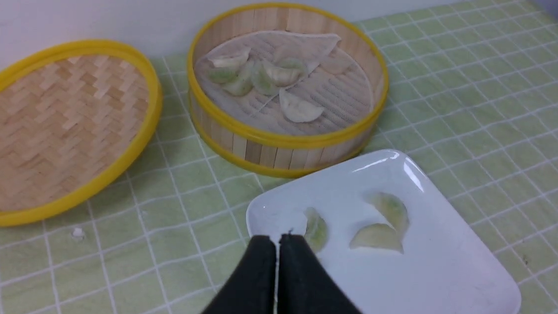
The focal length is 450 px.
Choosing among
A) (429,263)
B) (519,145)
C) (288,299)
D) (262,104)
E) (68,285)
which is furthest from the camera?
(519,145)

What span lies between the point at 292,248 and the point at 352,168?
453 millimetres

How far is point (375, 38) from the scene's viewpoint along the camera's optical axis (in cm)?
74.4

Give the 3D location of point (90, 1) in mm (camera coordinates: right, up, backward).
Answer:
(-234, 193, -554)

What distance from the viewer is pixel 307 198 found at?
1.721 feet

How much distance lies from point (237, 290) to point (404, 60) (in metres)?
0.69

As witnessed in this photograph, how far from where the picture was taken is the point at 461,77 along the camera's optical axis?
2.320ft

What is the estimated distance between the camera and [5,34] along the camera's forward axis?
0.54m

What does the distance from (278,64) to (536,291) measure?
40.8cm

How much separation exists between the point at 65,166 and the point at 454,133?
50.2cm

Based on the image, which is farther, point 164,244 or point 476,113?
point 476,113

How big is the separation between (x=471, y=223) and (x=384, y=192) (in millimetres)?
107

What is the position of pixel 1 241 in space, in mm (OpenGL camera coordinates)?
(-286, -87, -459)

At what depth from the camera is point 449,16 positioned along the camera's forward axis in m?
0.81

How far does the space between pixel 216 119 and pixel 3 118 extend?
0.872ft

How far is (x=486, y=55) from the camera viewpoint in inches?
29.48

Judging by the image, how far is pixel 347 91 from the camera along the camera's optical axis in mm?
613

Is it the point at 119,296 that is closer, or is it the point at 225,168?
the point at 119,296

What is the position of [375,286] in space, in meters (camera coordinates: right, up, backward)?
(0.101, -0.136, -0.473)

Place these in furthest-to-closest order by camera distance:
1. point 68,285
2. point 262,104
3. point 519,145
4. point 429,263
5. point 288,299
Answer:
point 519,145, point 262,104, point 429,263, point 68,285, point 288,299

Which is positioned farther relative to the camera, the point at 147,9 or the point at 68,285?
the point at 147,9

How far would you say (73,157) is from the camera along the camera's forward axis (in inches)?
19.59

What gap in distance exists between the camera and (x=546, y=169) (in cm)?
61.1
